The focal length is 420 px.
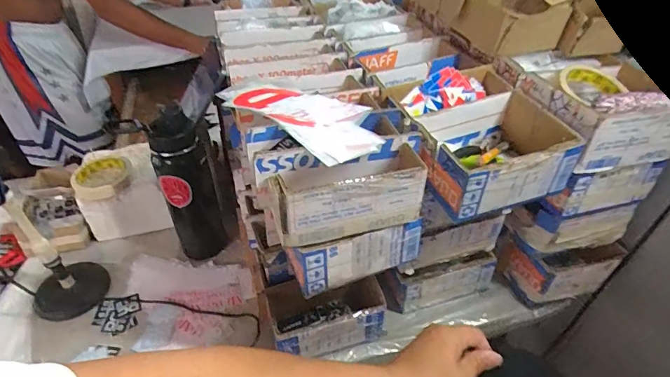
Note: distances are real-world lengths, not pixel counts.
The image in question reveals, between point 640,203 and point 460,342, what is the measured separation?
37.2 centimetres

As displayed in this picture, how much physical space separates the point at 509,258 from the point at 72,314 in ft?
2.307

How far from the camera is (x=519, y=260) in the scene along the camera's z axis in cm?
66.8

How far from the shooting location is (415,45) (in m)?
0.674

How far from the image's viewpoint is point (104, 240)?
0.793 meters

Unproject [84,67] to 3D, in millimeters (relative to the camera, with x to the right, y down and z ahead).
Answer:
(-794, -383, 1339)

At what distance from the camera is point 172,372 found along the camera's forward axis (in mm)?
290

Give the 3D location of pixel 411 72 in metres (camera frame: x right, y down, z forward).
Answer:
(0.112, -0.169, 0.616)

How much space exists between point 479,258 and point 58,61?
1391 mm

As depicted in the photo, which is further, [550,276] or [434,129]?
[550,276]

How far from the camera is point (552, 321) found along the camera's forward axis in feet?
2.304

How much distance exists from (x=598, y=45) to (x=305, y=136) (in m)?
0.453

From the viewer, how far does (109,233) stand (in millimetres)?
789

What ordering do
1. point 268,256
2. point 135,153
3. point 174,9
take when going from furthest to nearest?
point 174,9
point 135,153
point 268,256

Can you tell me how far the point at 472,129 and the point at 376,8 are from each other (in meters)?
0.343

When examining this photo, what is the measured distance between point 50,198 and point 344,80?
0.606 metres

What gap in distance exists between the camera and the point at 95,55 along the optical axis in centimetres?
127.0

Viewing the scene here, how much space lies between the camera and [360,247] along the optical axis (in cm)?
47.3

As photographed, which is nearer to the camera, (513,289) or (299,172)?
(299,172)

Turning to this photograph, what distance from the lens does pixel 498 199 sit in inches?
18.60

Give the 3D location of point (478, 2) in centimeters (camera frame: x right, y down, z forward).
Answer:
(21.3, -27.7, 62.8)

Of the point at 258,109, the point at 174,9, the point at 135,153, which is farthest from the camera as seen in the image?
the point at 174,9
